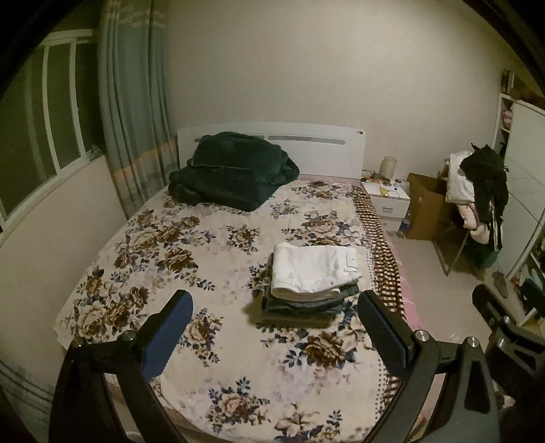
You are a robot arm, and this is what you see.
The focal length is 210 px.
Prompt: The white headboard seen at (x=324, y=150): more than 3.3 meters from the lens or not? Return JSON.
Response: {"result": false}

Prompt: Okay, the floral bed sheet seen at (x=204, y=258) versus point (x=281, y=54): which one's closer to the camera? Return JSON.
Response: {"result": "floral bed sheet seen at (x=204, y=258)"}

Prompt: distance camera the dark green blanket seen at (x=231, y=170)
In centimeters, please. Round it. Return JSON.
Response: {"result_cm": 144}

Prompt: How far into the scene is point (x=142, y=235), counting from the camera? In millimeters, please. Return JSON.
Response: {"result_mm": 1124}

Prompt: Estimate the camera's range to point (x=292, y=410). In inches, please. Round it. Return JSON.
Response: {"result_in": 22}

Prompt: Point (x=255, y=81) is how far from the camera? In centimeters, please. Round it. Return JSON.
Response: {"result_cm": 153}

